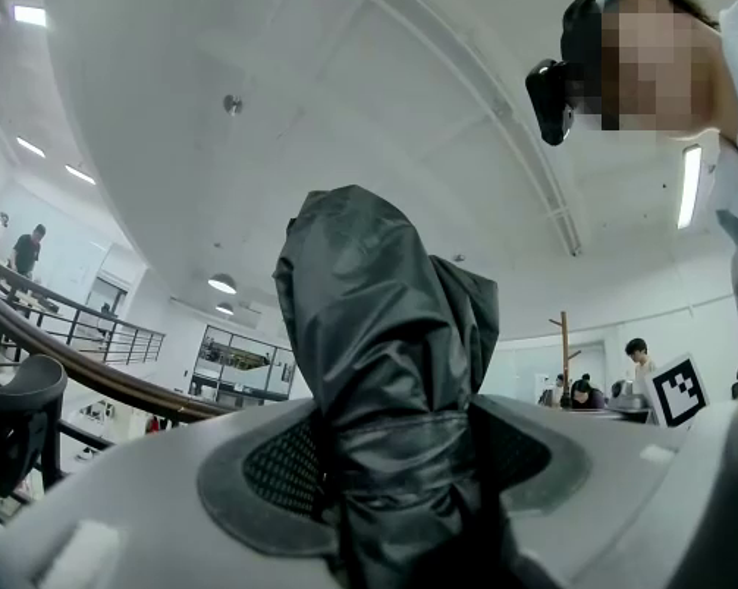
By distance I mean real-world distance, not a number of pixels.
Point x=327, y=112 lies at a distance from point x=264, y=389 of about 7.65 m.
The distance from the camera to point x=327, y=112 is 2.06 m.
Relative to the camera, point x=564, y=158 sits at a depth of 1.59 m.
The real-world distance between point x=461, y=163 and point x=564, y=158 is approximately 1.18 m.
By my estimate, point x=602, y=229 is 2.21 m from the camera.
